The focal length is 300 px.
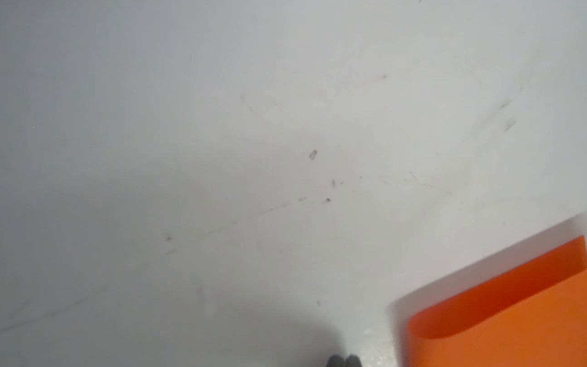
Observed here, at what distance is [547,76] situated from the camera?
0.363 feet

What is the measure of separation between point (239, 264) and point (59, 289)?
42 mm

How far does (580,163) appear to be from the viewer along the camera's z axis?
11.2cm

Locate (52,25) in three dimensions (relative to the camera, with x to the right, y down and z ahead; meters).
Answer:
(-0.057, -0.035, 0.087)

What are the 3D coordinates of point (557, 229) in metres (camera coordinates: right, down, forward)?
(0.109, 0.018, 0.108)

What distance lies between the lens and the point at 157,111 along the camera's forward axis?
8.9cm

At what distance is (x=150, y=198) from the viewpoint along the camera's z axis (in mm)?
88

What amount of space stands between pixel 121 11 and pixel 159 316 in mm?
75

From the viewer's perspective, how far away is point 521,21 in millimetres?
110

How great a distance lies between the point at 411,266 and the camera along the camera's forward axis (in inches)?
3.87

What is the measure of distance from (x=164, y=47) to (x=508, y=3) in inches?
4.81

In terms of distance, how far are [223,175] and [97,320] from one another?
46mm

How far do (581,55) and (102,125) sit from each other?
0.177m

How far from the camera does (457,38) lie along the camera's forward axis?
0.105 m

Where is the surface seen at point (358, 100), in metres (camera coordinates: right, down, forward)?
(0.022, -0.025, 0.098)

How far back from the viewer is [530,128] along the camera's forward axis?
0.108 meters

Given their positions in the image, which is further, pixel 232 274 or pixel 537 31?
pixel 537 31

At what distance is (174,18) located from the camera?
9.1 cm

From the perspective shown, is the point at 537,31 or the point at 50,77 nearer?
the point at 50,77
